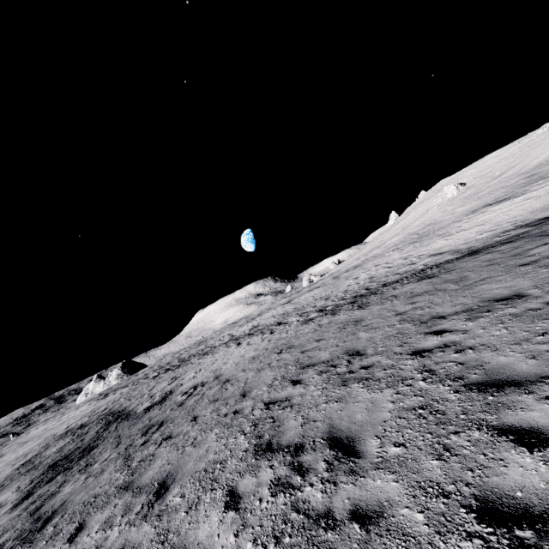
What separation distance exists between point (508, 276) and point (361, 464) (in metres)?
8.08

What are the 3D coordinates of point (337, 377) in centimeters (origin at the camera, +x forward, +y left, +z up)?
(715, -164, -269)

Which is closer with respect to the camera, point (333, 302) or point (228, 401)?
point (228, 401)

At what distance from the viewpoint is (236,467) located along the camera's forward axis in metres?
5.25

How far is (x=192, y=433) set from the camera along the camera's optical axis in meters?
8.23

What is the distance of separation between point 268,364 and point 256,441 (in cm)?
650

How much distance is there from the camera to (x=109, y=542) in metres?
4.84

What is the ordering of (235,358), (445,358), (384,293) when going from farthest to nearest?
(235,358) → (384,293) → (445,358)

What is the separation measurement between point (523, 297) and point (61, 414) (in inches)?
2681

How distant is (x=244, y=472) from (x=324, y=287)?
35.3 metres

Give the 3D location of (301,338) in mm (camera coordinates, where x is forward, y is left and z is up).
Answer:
(14484, -1426, -3372)

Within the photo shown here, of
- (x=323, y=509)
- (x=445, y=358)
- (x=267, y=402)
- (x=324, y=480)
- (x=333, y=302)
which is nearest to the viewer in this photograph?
(x=323, y=509)

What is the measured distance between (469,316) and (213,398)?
369 inches

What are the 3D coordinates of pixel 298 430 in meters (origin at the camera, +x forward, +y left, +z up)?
(5.51, -0.49, -3.12)

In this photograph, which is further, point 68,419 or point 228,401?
point 68,419

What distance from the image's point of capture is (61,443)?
1858 cm

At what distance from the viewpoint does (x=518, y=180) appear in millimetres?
31188

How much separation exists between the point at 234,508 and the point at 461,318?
661 centimetres

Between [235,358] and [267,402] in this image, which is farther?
[235,358]

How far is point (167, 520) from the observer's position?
4.67m

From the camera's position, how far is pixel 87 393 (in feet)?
258

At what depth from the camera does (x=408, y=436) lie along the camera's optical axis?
12.8 feet

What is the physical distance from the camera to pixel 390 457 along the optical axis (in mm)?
3688
